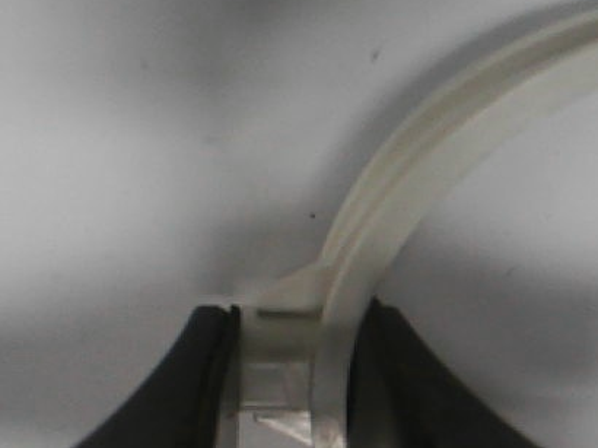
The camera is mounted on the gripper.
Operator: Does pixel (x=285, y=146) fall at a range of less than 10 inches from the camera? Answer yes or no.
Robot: yes
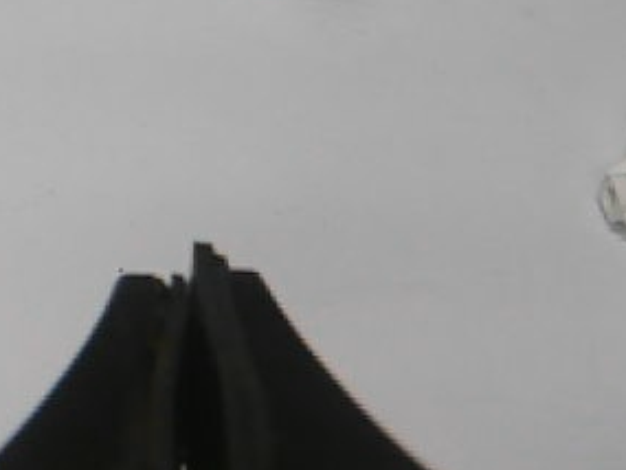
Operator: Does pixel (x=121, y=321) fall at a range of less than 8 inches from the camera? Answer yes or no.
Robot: yes
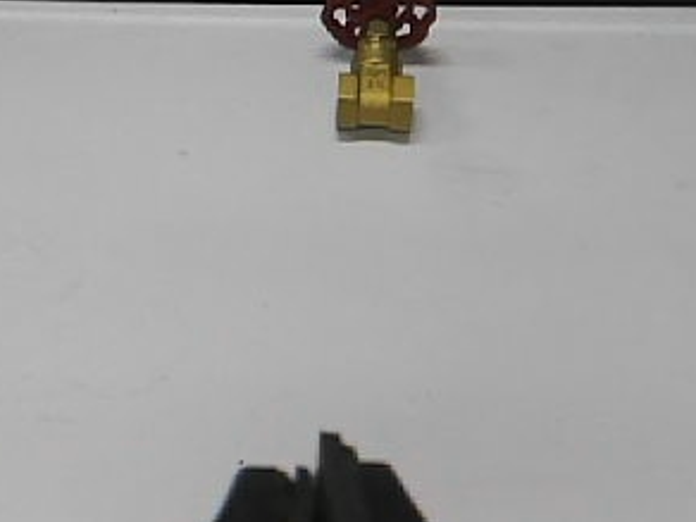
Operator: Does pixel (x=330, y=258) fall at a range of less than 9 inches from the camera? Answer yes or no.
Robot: no
